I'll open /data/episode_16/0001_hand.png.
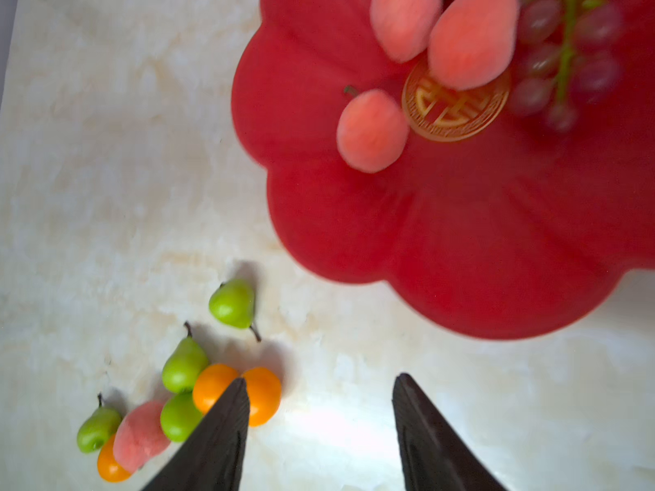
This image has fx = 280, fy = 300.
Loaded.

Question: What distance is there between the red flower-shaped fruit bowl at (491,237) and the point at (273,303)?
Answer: Approximately 148 mm

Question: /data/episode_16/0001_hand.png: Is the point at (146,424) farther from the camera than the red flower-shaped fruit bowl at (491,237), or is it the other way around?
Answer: The point at (146,424)

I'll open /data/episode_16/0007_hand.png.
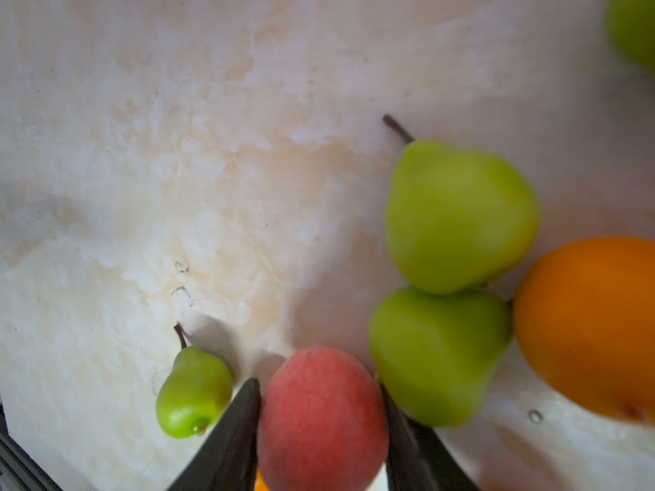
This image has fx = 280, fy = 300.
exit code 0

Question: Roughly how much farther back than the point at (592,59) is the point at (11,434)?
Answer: Approximately 236 mm

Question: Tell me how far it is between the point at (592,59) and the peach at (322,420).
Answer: Approximately 104 mm

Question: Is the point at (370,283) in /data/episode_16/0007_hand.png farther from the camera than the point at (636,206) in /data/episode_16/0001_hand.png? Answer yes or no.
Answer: No

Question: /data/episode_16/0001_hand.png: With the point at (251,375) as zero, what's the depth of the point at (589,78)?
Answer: Approximately -58 mm

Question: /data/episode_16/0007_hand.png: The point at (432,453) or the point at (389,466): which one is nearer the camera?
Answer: The point at (432,453)

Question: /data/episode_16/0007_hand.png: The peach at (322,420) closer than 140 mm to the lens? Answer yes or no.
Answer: Yes

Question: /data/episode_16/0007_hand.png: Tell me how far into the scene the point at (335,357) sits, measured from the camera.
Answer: Approximately 90 mm

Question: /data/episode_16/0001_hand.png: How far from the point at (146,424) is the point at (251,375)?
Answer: Approximately 97 mm

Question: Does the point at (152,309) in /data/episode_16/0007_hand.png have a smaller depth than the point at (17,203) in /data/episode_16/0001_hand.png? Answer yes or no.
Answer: Yes

